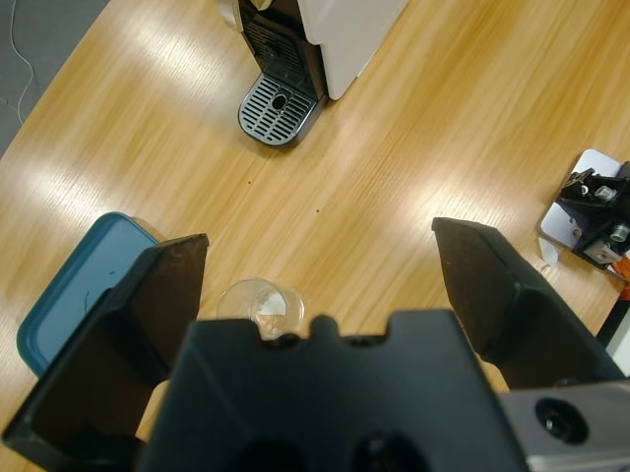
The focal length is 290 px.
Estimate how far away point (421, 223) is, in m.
0.335
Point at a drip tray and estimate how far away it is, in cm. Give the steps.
Location: (277, 113)
Edge pixels: (244, 100), (307, 127)
Apparent size = sqrt((307 - 244)^2 + (127 - 100)^2) = 69 px
True size ≈ 8.6 cm
Depth = focal length * true size / apparent size = 290 * 8.6 / 69 = 36.1 cm
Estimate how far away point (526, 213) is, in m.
0.320
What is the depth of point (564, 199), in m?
0.304
